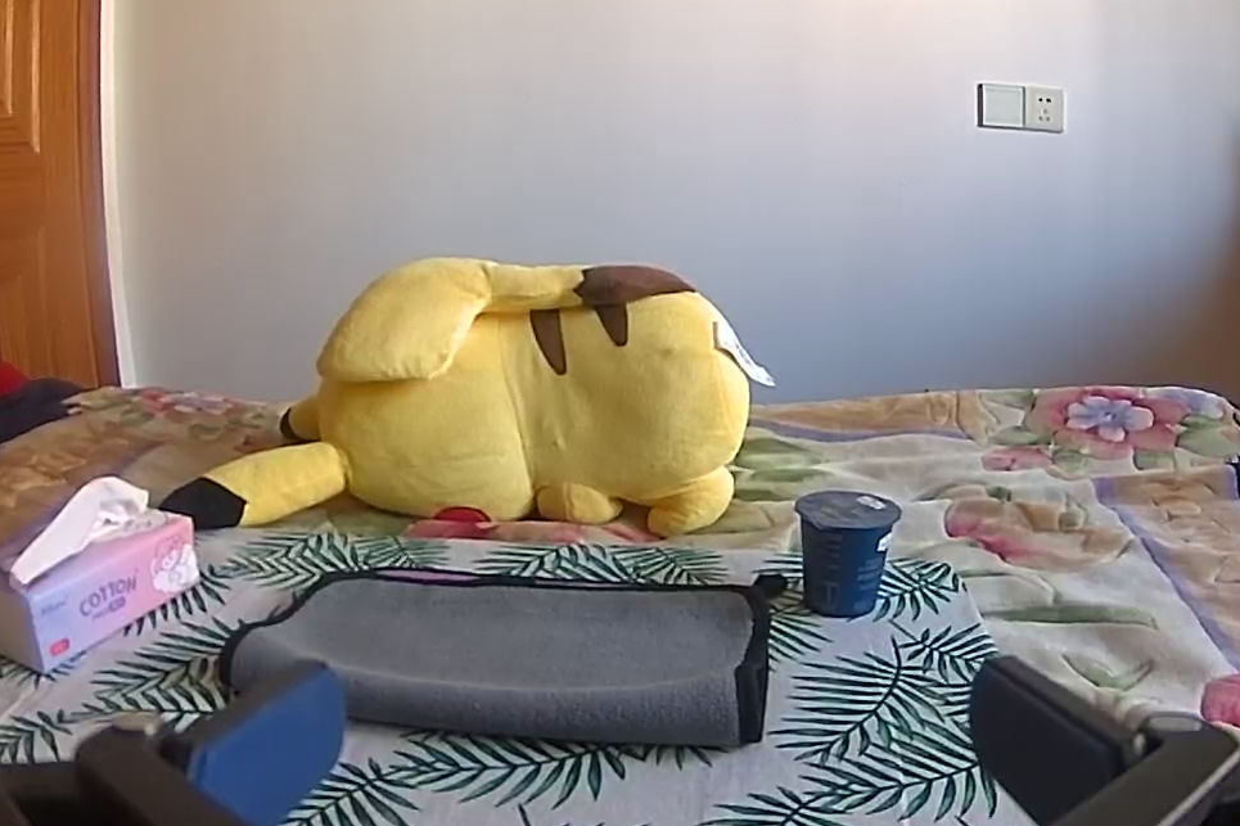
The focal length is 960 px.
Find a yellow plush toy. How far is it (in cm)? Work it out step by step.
Position in the image: (503, 392)
Endpoints: (465, 507), (470, 262)
Apparent size = sqrt((470 - 465)^2 + (507 - 262)^2) = 245 px
True size ≈ 21.4 cm
Distance = focal length * true size / apparent size = 960 * 21.4 / 245 = 83.9 cm
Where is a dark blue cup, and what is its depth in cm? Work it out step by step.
Position in the image: (846, 531)
Endpoints: (848, 491), (848, 617)
Apparent size = 617 - 491 = 126 px
True size ≈ 8.2 cm
Distance = focal length * true size / apparent size = 960 * 8.2 / 126 = 62.5 cm
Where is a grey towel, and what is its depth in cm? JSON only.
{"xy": [432, 653], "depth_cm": 52.6}
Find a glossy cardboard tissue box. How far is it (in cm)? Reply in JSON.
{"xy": [39, 623], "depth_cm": 47.4}
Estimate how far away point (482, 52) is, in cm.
170.3
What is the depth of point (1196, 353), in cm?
170.7
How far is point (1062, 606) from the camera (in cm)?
63.5
